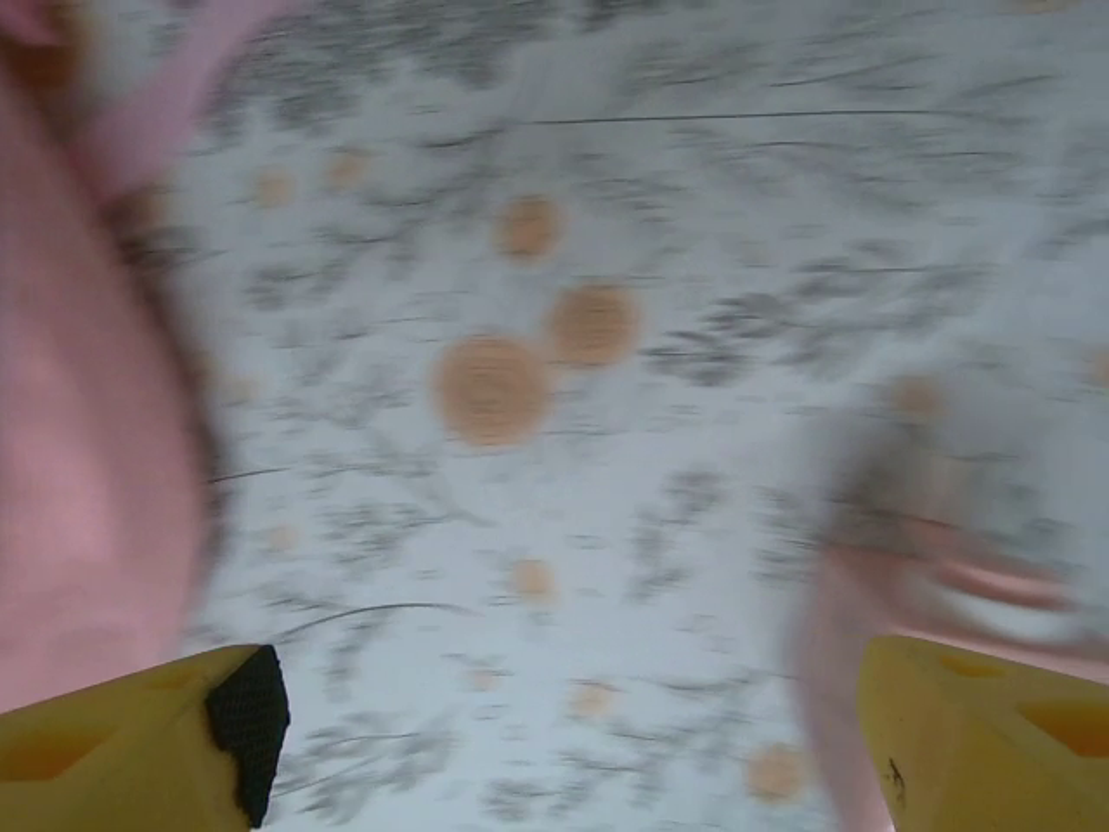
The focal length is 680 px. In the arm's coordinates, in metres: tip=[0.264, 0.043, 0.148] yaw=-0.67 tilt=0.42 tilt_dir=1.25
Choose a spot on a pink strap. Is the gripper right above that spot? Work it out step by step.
Pink strap: at (132, 143)
Where the gripper would land: (623, 502)
Offset right in the picture ~ -0.174 m
Offset up in the picture ~ 0.128 m
Picture right, in the arm's axes = (cos(yaw), sin(yaw)) = (cos(-0.67), sin(-0.67)) = (0.784, -0.621)
Picture up, in the arm's axes = (-sin(yaw), cos(yaw)) = (0.621, 0.784)
Move = offset right * picture right + offset up * picture up = -0.174 * (0.784, -0.621) + 0.128 * (0.621, 0.784) = (-0.057, 0.208) m
Target = tip + move = (0.264, 0.043) + (-0.057, 0.208) = (0.207, 0.251) m
Distance to move = sqrt((-0.057)**2 + 0.208**2) = 0.216 m
Lined up (within 0.02 m)? 0.216 >= 0.02, so no
